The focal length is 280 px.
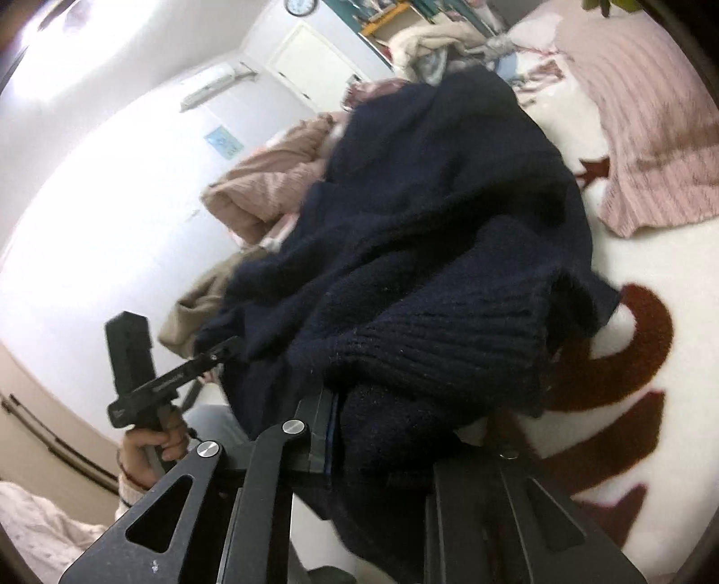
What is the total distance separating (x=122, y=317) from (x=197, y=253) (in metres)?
2.400

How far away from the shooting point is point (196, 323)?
404 millimetres

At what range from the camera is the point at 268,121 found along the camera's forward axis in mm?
2735

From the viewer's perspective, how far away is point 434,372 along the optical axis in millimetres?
76

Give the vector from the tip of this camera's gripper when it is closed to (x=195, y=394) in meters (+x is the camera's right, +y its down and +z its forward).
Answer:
(-1.381, 0.751, 1.888)

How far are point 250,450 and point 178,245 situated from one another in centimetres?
264.0

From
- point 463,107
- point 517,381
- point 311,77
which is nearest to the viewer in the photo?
point 517,381

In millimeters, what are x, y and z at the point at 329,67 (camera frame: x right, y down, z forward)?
(-303, -2876, 2437)

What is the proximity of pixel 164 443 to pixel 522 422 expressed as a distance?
0.301 m

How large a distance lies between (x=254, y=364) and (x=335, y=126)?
1169 mm

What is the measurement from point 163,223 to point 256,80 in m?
2.347

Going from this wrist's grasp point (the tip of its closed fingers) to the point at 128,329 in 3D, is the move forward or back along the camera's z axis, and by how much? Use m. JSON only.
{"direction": "forward", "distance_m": 0.090}

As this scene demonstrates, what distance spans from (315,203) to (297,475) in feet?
1.015

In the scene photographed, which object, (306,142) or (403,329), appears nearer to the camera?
(403,329)

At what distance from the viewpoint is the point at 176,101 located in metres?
1.886

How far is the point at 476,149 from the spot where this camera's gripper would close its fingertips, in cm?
15.7

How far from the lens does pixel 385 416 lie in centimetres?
8.1

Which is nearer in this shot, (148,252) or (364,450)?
(364,450)

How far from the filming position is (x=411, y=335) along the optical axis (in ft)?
0.284

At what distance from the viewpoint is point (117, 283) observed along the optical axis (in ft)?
5.626

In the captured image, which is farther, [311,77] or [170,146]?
[311,77]

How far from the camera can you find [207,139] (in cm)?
226.6

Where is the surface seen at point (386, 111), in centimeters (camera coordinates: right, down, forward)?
(3.3, -20.3, 23.8)

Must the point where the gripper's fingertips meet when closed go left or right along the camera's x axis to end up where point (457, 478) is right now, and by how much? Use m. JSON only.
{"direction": "right", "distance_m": 0.027}

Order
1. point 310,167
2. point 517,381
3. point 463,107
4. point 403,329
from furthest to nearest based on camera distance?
point 310,167
point 463,107
point 403,329
point 517,381

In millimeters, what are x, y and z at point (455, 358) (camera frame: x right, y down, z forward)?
(29, 16, 74)

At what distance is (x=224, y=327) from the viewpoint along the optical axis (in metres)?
0.290
